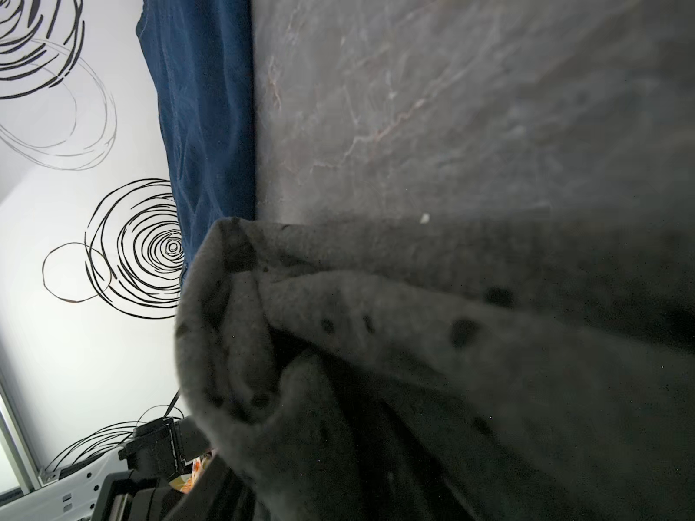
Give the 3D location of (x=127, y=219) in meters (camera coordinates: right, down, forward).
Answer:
(-0.495, -0.085, 0.610)

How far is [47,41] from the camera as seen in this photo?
18.60 inches

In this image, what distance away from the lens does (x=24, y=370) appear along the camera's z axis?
1.844ft

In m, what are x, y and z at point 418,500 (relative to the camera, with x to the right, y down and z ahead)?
(0.015, 0.048, 0.064)

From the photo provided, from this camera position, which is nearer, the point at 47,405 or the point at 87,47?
the point at 87,47

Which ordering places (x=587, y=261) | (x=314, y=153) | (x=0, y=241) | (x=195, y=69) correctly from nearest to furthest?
(x=587, y=261) < (x=314, y=153) < (x=195, y=69) < (x=0, y=241)

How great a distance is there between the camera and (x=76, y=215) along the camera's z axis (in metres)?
0.555

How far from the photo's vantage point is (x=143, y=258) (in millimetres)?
643

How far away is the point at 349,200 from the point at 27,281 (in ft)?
2.580

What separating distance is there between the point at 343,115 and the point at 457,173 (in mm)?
46

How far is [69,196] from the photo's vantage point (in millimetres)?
542

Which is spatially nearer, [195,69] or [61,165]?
[195,69]

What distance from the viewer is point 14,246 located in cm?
51.0

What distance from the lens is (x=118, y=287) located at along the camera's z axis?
62.7cm

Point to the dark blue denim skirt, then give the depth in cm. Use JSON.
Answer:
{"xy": [206, 113], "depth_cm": 17.5}

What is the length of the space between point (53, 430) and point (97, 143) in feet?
2.063

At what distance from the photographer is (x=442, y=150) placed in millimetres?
69

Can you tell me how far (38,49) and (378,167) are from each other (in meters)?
0.758
